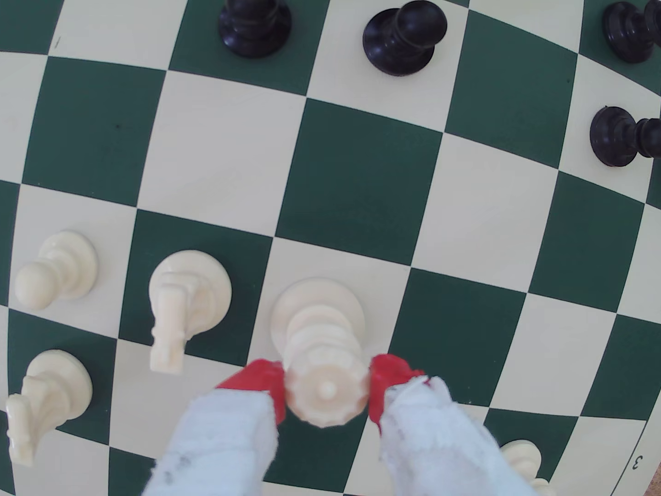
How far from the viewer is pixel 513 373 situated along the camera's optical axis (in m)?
0.159

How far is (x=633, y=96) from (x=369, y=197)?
93 mm

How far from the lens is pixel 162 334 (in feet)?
0.364

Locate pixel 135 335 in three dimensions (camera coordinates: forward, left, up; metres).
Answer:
(0.146, 0.053, -0.024)

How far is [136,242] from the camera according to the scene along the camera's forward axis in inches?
5.56

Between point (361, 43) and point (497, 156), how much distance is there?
0.048 m

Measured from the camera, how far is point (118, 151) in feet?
0.448

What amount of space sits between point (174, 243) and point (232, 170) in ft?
0.080

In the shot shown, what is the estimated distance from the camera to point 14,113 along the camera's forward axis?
131 mm

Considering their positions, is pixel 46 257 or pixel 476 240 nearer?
pixel 46 257

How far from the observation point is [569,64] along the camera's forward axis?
0.144m

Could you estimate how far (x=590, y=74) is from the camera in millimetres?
146

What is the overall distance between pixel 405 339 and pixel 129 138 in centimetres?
9.2

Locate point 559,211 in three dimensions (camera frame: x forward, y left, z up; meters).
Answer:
(0.152, -0.066, 0.011)

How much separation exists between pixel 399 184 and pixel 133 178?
6.9 cm

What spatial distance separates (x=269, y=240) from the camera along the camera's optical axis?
0.145m

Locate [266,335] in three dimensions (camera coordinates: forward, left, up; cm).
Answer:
(14.9, 1.7, -2.3)

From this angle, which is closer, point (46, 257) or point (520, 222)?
point (46, 257)

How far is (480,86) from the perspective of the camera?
14.3cm

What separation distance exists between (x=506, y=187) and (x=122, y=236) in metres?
0.104

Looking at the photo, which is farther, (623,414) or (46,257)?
(623,414)
